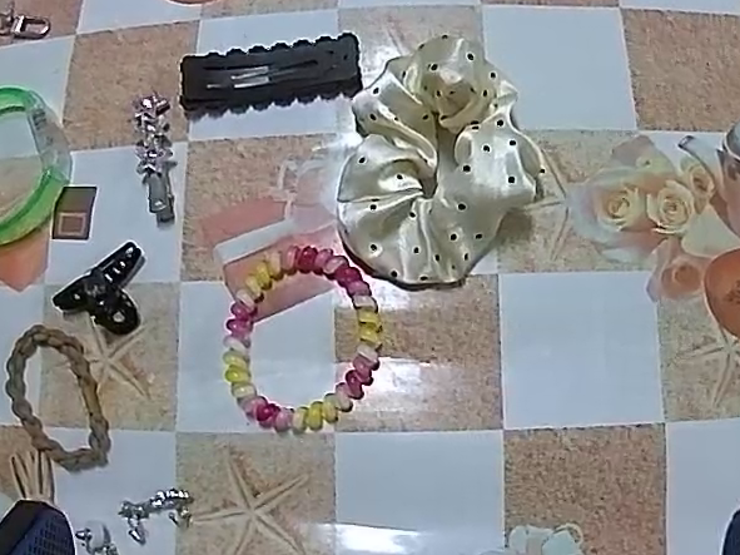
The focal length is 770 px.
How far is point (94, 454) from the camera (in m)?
0.300
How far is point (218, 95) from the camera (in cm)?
32.7
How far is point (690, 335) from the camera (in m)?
0.303
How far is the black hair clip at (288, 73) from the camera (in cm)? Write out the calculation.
Actual size ≈ 8.1 cm
Endpoints: (180, 89), (361, 63)
Apparent size = √((361 − 180)² + (89 − 63)²) = 183 px
Distance = focal length × actual size ÷ apparent size = 770 × 8.1 ÷ 183 = 34.1 cm
